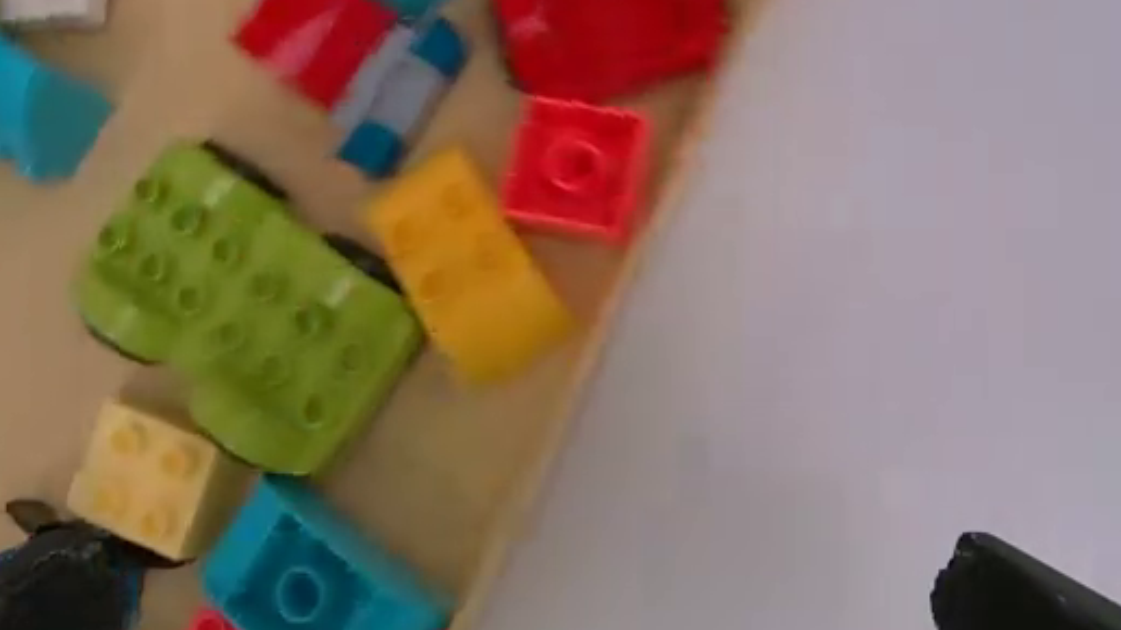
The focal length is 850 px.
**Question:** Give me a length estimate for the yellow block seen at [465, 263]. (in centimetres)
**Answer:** About 6 centimetres.

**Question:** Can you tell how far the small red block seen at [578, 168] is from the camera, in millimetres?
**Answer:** About 214 millimetres.

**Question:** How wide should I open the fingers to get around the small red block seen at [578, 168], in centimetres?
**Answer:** About 3 centimetres.

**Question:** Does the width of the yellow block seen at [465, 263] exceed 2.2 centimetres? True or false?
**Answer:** True.

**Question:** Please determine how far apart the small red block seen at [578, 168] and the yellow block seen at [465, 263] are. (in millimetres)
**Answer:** About 37 millimetres.

